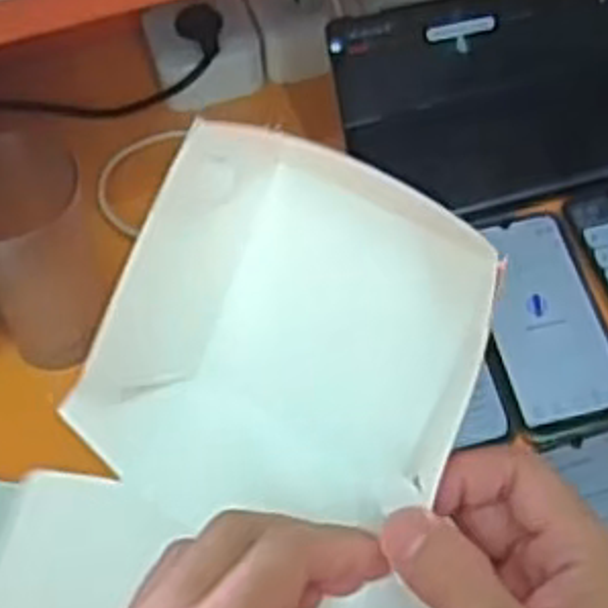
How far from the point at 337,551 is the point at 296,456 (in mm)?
59

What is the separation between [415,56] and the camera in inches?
30.62

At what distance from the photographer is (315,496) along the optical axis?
0.43 metres

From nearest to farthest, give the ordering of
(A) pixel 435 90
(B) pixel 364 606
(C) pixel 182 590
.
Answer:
(C) pixel 182 590, (B) pixel 364 606, (A) pixel 435 90

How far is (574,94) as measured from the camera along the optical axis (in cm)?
80.3

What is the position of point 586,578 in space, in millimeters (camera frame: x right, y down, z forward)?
(84, 81, 350)

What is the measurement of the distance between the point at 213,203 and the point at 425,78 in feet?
1.34

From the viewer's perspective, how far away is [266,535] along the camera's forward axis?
36.8 cm

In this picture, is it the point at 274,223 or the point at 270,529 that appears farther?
the point at 274,223

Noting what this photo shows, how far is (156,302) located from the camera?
16.65 inches

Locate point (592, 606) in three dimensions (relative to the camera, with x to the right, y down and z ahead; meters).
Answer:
(0.083, 0.087, 0.341)

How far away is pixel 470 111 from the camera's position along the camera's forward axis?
0.79 metres

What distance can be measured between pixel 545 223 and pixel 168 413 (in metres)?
0.44

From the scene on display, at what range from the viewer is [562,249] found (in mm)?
810

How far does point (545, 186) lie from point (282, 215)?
1.445 ft

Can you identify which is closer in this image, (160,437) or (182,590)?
(182,590)

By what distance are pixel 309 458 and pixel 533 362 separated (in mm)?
370

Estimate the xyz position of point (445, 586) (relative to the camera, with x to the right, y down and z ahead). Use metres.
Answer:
(0.041, 0.081, 0.346)

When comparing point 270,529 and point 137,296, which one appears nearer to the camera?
point 270,529

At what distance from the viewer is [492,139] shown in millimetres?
806

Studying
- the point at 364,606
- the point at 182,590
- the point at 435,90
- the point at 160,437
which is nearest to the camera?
the point at 182,590

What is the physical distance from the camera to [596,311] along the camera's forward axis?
0.78 metres
